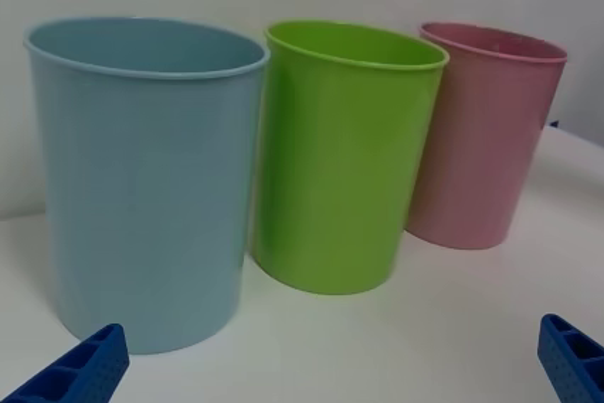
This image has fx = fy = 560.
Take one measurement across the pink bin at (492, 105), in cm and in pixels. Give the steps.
True size ≈ 25.5 cm
Edges: (480, 247), (494, 29)
Apparent size = √((494 - 480)² + (247 - 29)²) = 218 px
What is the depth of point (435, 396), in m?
0.405
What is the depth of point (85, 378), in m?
0.129
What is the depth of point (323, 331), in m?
0.460
